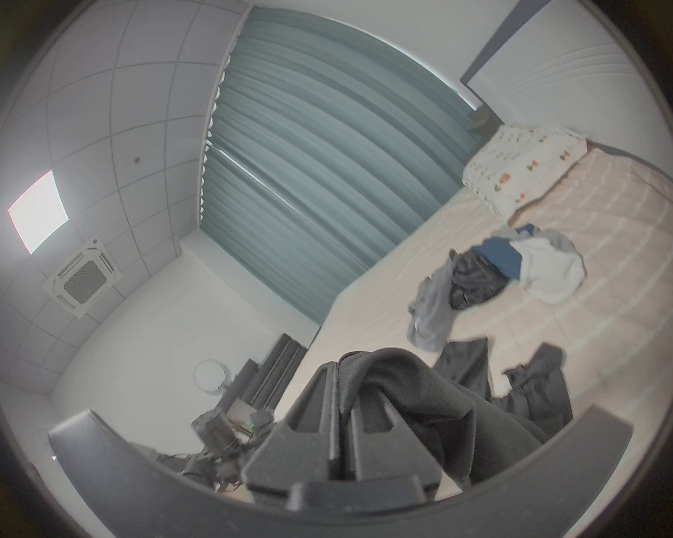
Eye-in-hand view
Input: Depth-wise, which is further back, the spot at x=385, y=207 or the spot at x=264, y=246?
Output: the spot at x=264, y=246
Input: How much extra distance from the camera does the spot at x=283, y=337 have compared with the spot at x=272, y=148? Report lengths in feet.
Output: 3.9ft
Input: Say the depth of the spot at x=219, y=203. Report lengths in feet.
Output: 7.4ft
